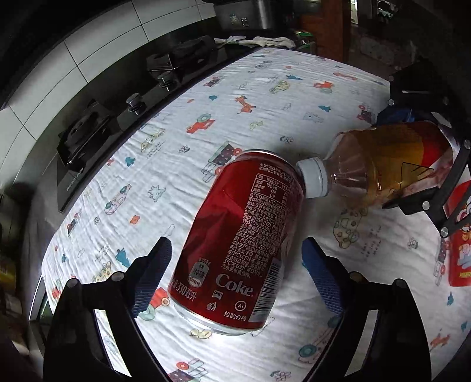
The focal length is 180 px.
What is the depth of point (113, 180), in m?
0.232
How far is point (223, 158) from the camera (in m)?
0.203
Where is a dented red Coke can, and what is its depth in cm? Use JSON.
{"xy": [238, 238], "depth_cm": 8.8}
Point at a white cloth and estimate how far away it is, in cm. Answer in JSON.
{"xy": [265, 97], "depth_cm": 25.0}
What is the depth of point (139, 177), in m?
0.219
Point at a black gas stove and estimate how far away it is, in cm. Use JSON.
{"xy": [97, 138], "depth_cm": 36.5}
